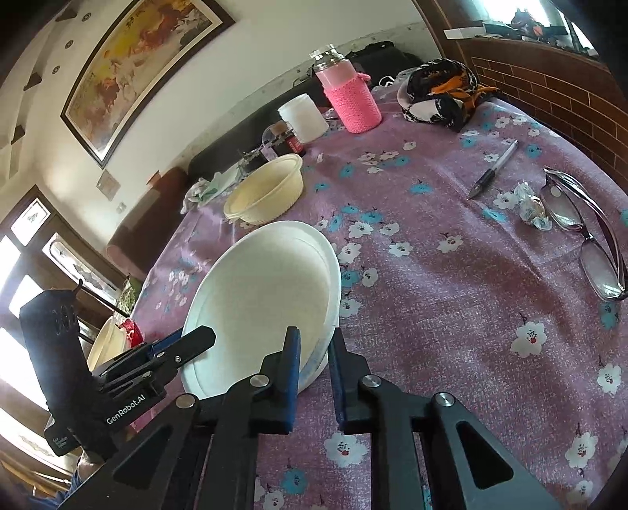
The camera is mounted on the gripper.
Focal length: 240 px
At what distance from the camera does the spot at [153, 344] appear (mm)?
179 mm.
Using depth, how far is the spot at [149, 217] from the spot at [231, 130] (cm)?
86.0 cm.
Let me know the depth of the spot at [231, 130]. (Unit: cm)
148.9 cm.
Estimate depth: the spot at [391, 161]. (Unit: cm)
28.8 cm.
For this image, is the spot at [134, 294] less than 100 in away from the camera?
Yes.
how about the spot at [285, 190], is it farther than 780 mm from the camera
No.
